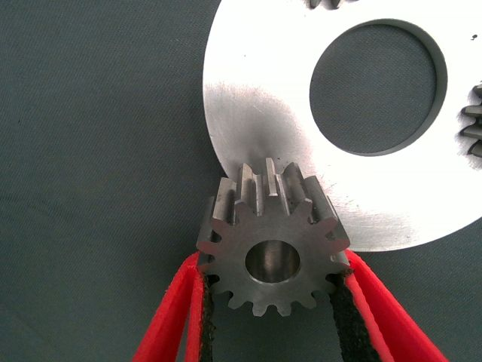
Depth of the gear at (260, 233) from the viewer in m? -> 0.075 m
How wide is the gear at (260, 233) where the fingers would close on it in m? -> 0.038 m
